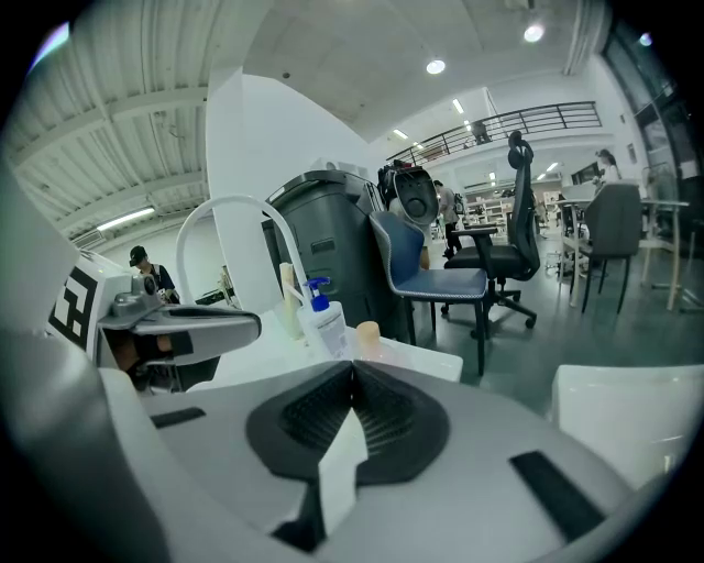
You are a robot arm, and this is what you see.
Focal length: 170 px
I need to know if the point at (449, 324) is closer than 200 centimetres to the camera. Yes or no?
Yes.

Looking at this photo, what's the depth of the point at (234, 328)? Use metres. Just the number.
0.108

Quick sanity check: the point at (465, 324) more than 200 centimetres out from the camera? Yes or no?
No.

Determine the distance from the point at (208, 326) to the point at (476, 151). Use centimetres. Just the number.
554.4

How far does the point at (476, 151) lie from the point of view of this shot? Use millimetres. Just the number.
3042

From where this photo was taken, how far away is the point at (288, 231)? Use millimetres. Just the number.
268

